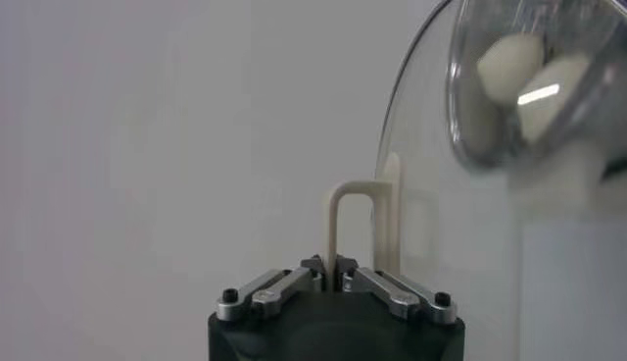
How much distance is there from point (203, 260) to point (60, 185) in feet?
1.162

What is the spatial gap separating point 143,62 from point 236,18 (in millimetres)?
223

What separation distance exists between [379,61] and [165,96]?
449 mm

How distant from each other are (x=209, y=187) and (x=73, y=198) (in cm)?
29.4

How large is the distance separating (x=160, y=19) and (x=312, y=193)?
503 mm

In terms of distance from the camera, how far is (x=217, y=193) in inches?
25.40

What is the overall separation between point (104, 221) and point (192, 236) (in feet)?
0.635

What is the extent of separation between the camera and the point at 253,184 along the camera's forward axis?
2.103 feet

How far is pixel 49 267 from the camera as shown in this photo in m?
0.656

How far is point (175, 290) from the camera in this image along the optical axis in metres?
0.627

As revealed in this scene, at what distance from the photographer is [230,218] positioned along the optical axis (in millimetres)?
637

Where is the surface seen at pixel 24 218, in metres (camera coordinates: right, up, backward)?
(-0.606, -0.068, -0.673)

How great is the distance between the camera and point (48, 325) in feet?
2.103

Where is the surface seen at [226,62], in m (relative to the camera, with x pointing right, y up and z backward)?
(-0.180, 0.255, -0.668)

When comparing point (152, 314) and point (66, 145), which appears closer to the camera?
point (152, 314)

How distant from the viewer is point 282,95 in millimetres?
658

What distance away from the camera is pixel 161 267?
2.086 ft

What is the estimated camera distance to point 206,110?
26.33 inches

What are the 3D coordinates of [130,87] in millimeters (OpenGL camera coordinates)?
(-391, 209, -686)
